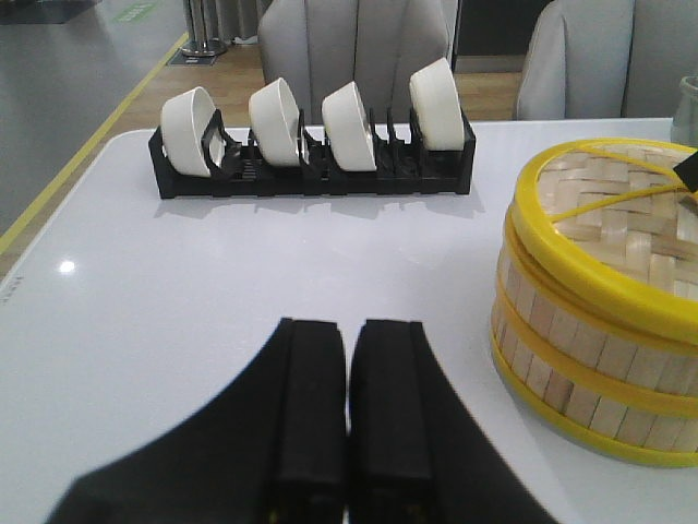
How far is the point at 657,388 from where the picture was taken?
0.35 meters

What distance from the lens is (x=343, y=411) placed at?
89 millimetres

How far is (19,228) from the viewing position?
2091 mm

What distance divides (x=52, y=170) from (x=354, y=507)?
278.0cm

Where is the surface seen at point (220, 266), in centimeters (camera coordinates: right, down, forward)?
(-14.0, 3.2, 57.9)

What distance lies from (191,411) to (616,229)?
342mm

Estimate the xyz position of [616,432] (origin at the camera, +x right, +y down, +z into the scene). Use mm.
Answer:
(188, 138, 381)

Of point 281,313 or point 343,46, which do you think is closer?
point 281,313

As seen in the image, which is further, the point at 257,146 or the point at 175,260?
the point at 257,146

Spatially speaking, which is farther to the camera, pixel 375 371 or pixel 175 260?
pixel 175 260

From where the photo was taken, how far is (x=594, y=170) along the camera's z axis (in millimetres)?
412

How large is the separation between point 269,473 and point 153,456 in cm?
1.6

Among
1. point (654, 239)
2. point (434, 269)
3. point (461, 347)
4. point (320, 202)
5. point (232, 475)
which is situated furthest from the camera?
point (320, 202)

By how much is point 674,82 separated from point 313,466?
3.744 ft

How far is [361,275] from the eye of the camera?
1.858ft

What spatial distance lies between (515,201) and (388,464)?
0.36 metres

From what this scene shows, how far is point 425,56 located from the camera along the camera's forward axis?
1.35 m

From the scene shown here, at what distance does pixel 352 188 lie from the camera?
0.69m

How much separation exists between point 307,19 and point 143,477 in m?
1.48

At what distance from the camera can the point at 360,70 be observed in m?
1.43

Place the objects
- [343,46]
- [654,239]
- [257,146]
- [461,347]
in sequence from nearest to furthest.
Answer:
[654,239], [461,347], [257,146], [343,46]

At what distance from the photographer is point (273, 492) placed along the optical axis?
0.07 metres

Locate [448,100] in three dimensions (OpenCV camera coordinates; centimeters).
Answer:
(11.8, -16.3, 64.1)
